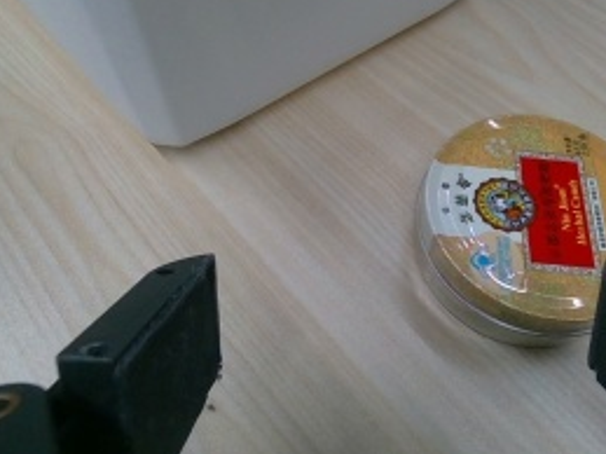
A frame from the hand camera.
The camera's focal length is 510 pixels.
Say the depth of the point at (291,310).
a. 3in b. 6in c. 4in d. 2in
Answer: b.
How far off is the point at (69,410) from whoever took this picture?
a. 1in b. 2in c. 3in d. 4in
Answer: c.
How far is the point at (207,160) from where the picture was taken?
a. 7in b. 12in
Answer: a.
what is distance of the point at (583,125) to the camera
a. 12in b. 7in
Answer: b.
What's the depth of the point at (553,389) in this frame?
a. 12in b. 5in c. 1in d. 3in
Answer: b.
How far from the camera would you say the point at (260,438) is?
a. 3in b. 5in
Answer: b.
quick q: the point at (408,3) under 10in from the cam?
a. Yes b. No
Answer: a.
